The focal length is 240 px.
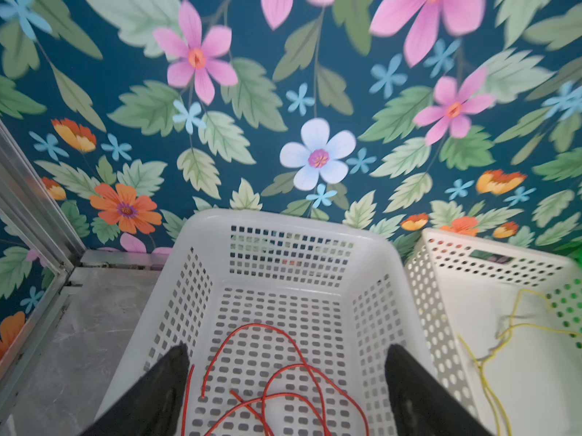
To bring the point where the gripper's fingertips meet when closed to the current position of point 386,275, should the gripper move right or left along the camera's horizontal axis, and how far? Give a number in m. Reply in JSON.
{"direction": "right", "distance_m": 0.115}

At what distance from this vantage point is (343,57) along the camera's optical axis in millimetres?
219

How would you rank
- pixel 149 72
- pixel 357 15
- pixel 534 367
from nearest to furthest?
pixel 357 15 < pixel 149 72 < pixel 534 367

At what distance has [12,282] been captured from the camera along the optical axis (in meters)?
0.291

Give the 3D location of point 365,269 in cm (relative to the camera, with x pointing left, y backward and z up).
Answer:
(-10.0, -32.9, -6.6)

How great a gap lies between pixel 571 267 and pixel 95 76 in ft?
2.171

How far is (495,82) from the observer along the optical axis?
238 millimetres

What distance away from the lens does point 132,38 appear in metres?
0.203

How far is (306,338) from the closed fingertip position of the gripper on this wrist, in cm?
24.8

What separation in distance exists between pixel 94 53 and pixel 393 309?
0.366 m

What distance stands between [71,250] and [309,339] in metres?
0.355

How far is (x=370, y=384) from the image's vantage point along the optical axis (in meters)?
0.272

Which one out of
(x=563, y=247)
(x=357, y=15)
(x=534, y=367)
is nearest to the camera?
(x=357, y=15)

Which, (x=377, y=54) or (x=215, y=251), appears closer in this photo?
(x=377, y=54)

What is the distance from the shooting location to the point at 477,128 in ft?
0.888

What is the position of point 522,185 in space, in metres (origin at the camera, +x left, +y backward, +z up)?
(-0.313, -0.329, 0.040)

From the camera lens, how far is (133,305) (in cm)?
32.4

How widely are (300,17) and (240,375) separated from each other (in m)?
0.342

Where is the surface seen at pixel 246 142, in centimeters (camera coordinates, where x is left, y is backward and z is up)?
(5.0, -27.0, 7.8)

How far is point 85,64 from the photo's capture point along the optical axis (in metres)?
0.214

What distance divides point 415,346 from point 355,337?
10.1 centimetres

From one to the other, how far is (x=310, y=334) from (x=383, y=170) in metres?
0.221

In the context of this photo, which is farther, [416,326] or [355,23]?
[416,326]

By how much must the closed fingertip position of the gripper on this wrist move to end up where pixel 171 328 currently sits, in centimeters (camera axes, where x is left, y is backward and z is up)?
(11.9, -14.9, -5.2)

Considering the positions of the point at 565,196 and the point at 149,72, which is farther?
the point at 565,196

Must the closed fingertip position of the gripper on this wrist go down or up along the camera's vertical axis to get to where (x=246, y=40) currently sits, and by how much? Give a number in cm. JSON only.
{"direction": "up", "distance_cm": 19.2}

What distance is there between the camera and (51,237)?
322mm
